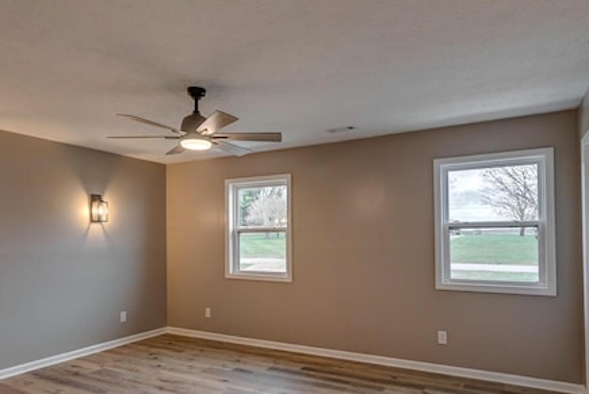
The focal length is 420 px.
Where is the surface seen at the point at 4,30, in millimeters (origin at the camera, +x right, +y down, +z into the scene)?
(-1556, -888, 2302)

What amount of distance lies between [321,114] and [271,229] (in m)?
1.93

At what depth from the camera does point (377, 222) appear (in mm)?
4519

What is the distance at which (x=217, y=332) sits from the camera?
5.49m

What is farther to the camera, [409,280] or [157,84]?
[409,280]

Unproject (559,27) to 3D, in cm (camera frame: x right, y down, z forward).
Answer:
(145, -92, 235)

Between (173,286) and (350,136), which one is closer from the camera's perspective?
(350,136)

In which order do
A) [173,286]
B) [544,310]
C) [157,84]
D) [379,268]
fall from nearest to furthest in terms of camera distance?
[157,84] < [544,310] < [379,268] < [173,286]

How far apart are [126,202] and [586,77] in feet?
16.4

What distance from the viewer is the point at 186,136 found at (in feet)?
9.73

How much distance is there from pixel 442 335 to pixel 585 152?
6.76ft

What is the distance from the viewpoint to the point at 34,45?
2.47 metres

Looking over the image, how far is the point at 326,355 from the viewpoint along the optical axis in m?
4.67

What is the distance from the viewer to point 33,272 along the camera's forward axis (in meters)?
4.36

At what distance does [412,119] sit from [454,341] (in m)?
2.21

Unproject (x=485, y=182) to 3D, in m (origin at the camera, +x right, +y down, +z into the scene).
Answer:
(1.87, -0.14, 4.12)

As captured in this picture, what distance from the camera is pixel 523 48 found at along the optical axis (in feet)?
8.49

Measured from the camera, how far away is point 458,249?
416cm

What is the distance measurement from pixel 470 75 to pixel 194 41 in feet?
6.14

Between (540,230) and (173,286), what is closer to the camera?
(540,230)

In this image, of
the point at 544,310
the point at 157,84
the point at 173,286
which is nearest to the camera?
the point at 157,84

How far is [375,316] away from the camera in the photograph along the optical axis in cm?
444

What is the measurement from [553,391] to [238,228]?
3845 mm
